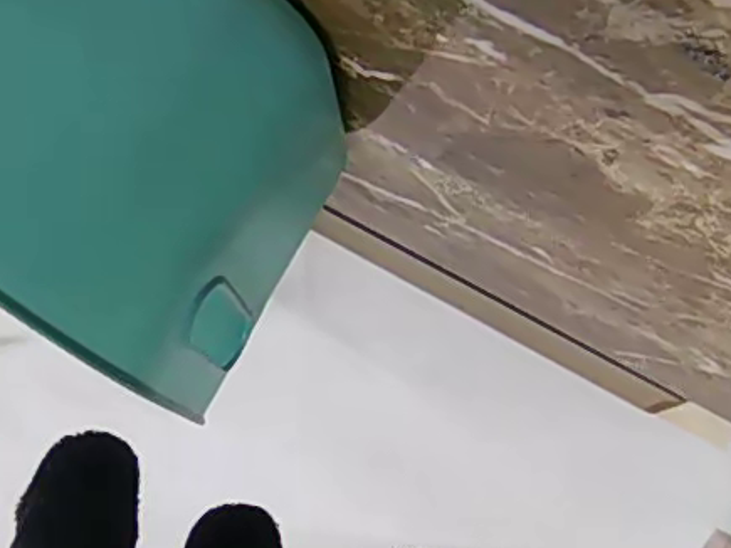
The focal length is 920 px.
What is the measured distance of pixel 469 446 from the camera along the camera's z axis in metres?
0.610

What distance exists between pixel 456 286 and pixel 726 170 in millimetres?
274

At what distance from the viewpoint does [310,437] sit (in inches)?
24.42

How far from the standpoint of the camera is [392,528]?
0.594 meters

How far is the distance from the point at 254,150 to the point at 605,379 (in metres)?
0.324

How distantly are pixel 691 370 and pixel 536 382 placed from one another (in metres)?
0.153

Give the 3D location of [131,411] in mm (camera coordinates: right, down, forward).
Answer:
(-165, 96, 636)

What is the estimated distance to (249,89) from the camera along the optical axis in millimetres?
334

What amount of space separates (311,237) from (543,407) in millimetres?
192

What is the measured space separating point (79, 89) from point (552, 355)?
0.373 metres

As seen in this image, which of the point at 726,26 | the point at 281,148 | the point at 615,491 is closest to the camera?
the point at 726,26

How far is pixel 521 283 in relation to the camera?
50.2 centimetres

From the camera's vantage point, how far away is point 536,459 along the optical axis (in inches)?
23.75

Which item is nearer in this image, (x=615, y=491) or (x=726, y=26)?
(x=726, y=26)

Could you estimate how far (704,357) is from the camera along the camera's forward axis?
1.476 ft

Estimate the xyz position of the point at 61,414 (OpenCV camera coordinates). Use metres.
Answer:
(-0.220, 0.100, 0.638)

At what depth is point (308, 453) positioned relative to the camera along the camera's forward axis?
0.616 m

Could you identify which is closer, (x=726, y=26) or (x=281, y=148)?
(x=726, y=26)

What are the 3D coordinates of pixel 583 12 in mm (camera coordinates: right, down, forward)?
(53, -66, 270)

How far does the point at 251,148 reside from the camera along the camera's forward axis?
339mm

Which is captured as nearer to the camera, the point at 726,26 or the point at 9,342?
the point at 726,26

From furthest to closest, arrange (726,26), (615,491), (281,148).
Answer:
(615,491) → (281,148) → (726,26)

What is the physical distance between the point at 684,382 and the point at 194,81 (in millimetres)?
298
